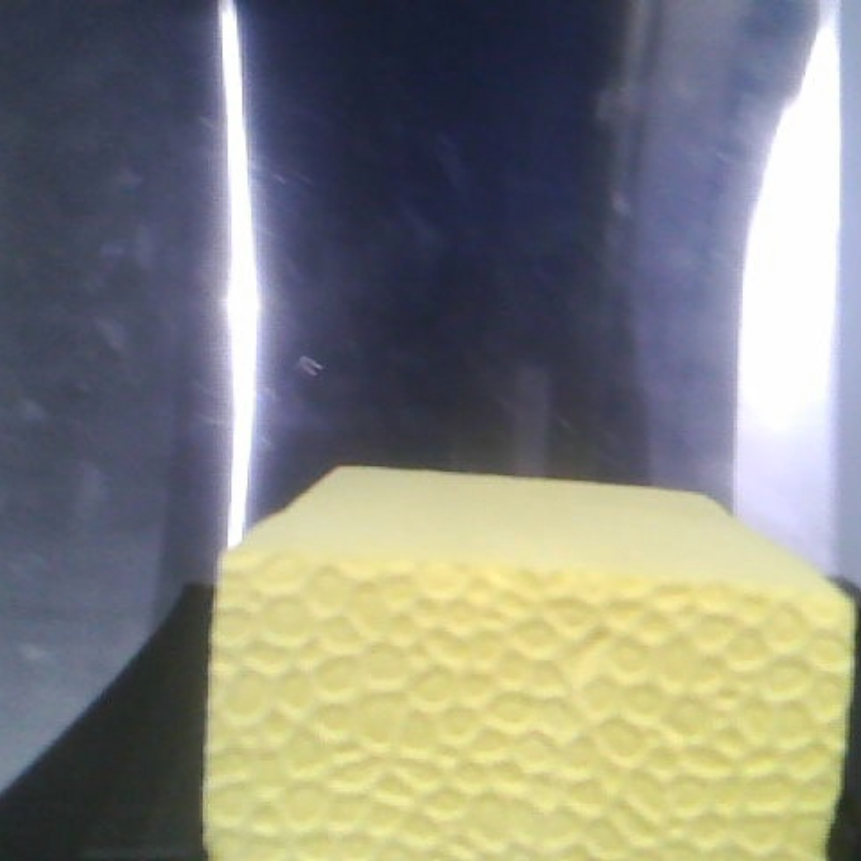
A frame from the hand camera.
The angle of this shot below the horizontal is 84°.
